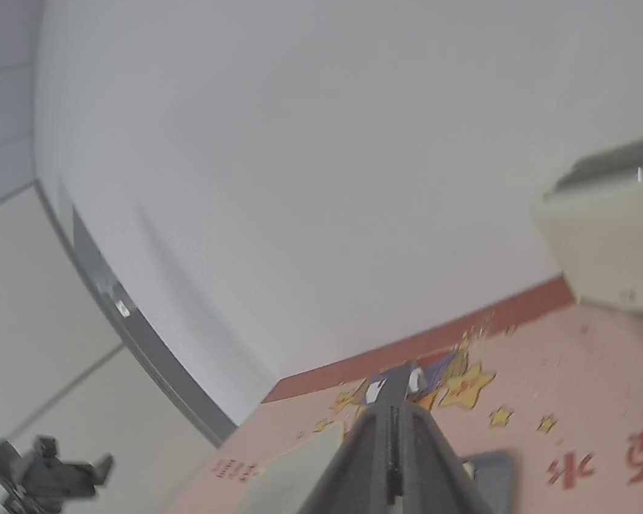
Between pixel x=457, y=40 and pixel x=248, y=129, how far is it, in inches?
About 15.9in
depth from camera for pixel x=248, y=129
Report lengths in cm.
About 59.4cm
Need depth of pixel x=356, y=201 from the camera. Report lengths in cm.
About 53.8cm
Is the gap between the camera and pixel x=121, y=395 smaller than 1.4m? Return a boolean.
True
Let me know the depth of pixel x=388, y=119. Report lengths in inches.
About 17.8in
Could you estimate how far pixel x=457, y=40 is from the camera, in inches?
About 13.8in
